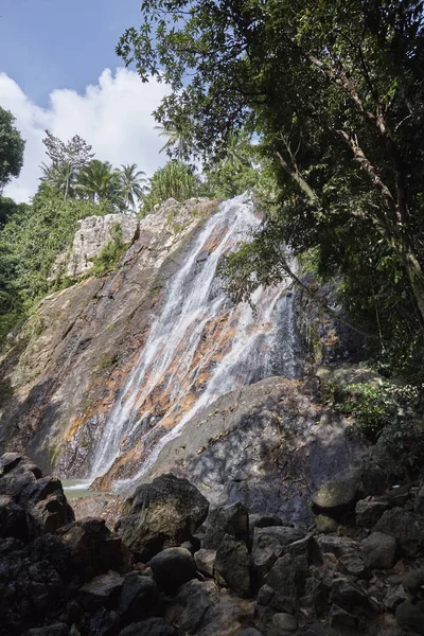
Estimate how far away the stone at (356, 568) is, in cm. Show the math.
Endpoints: (337, 562), (370, 572)
Physical span ≈ 29.8 cm
Span in the image = √((370 - 337)² + (572 - 562)²) = 34 px
Focal length ≈ 400 px
Distance from the camera = focal length · physical span / span in the image = 400 · 29.8 / 34 = 350.6 cm
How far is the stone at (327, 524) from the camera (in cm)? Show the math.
Endpoints: (315, 523), (337, 523)
Physical span ≈ 27.5 cm
Span in the image = 337 - 315 = 22 px
Distance from the camera = focal length · physical span / span in the image = 400 · 27.5 / 22 = 500.0 cm
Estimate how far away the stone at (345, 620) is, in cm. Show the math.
Endpoints: (329, 613), (359, 629)
Physical span ≈ 24.4 cm
Span in the image = √((359 - 329)² + (629 - 613)²) = 34 px
Distance from the camera = focal length · physical span / span in the image = 400 · 24.4 / 34 = 287.1 cm
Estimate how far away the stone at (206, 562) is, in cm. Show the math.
Endpoints: (205, 548), (205, 576)
Physical span ≈ 27.6 cm
Span in the image = 576 - 548 = 28 px
Distance from the camera = focal length · physical span / span in the image = 400 · 27.6 / 28 = 394.3 cm
